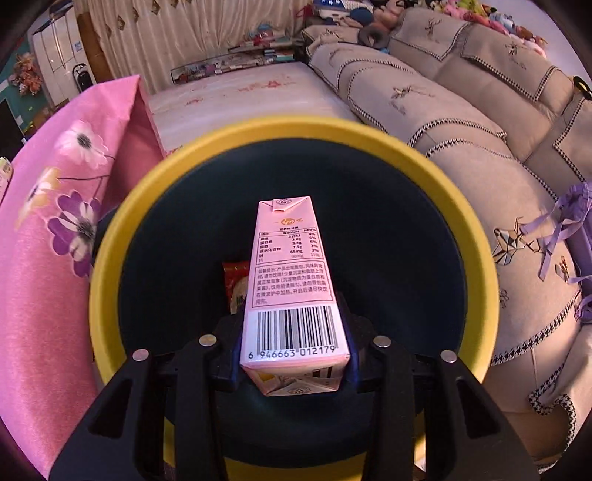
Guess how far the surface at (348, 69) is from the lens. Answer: 36.6 inches
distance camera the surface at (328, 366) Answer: 2.9 inches
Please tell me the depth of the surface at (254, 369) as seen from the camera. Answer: 2.8 inches
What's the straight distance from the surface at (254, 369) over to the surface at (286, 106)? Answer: 51.9 inches
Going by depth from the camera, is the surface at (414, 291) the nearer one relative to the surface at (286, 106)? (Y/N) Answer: Y
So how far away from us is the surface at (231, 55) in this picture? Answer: 63.6 inches
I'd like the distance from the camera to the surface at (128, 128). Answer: 10.6 inches
